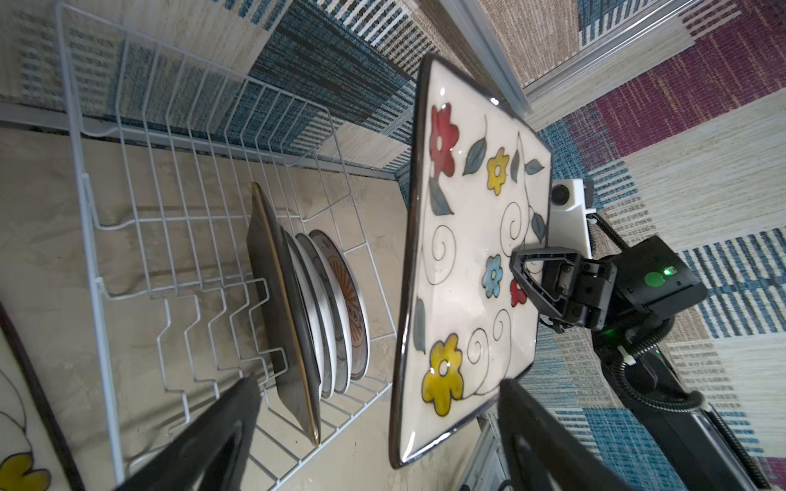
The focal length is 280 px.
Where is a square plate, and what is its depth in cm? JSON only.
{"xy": [481, 159], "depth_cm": 19.7}
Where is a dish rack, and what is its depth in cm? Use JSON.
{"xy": [176, 108], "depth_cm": 37.9}
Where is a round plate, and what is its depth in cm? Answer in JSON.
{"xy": [350, 289], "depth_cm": 30.3}
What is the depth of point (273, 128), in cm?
49.2
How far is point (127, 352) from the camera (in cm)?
28.8
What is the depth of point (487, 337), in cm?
22.7
